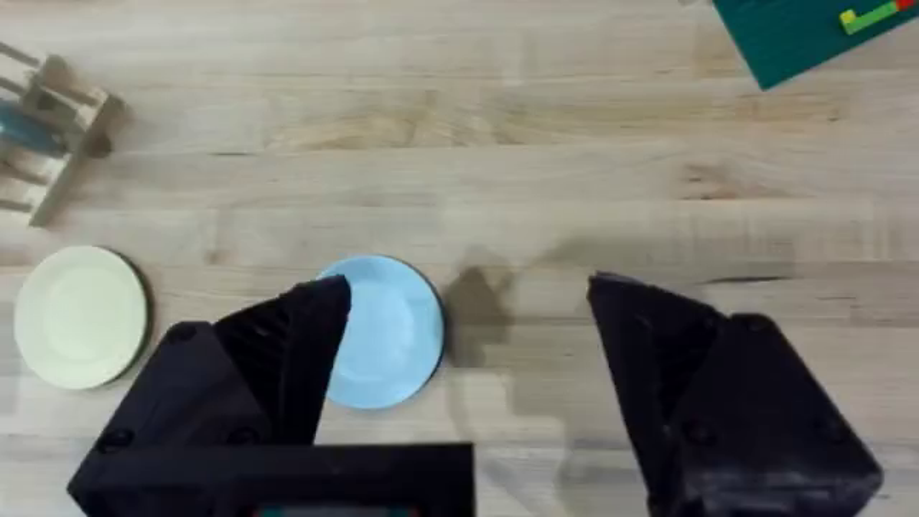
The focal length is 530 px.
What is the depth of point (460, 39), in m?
0.412
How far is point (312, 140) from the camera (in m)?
0.419
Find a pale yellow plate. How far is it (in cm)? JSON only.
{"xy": [79, 316], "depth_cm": 42.9}
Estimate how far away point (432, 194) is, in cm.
40.4
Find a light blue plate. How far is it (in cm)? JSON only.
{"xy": [384, 331], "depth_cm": 39.5}
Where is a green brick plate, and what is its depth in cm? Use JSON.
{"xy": [804, 33], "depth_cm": 38.1}
